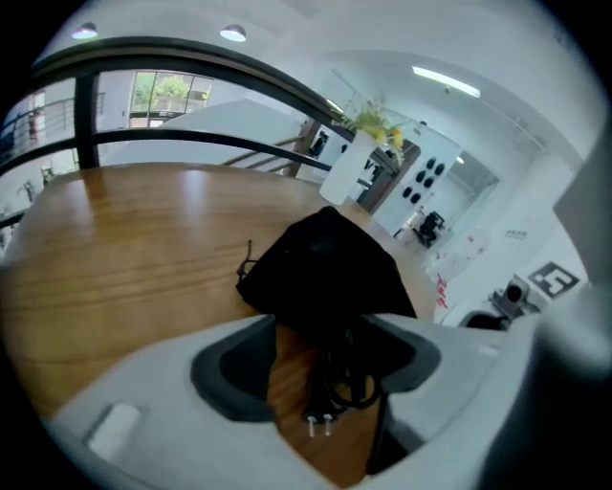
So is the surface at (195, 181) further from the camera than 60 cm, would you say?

no

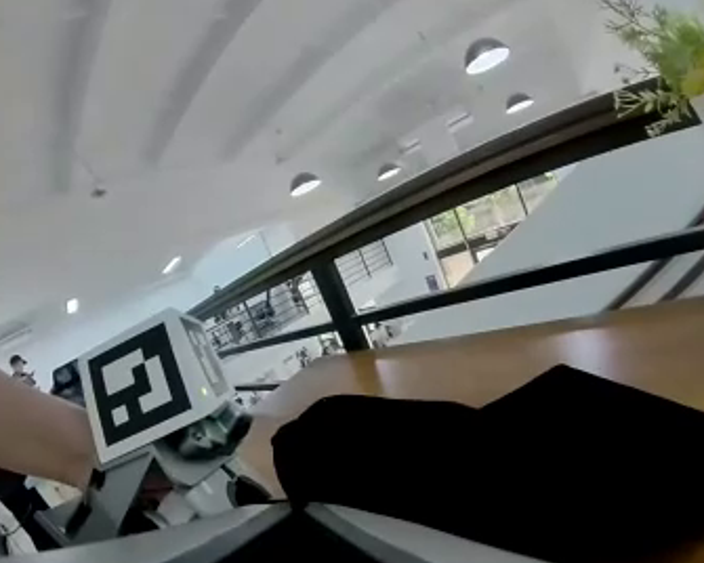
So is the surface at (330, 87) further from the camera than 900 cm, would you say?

no

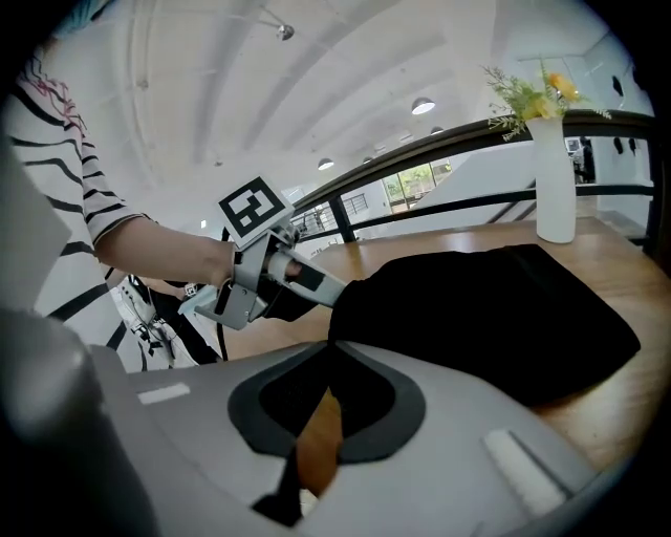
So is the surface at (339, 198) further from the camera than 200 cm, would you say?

no

